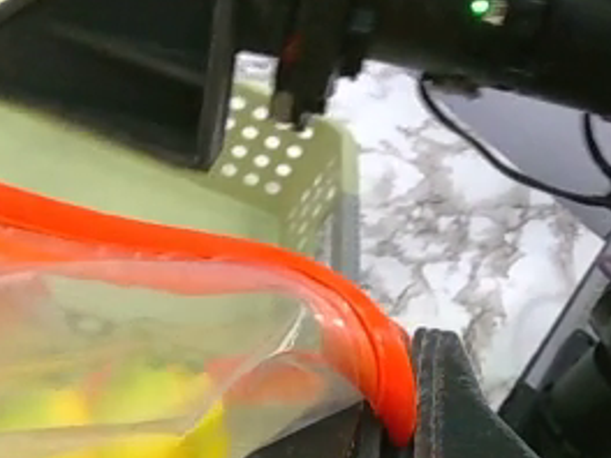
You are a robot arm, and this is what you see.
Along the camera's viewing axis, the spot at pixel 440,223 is 69.5 cm out.
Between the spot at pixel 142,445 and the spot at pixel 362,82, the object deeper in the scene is the spot at pixel 362,82.
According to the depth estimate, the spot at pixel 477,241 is 70.2 cm from the camera.
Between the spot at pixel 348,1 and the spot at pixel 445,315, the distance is 40.0 cm.
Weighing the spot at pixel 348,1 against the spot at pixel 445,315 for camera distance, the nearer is the spot at pixel 348,1.
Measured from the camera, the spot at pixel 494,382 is 59.4 cm away.
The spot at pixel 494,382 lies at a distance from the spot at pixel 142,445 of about 49.8 cm.
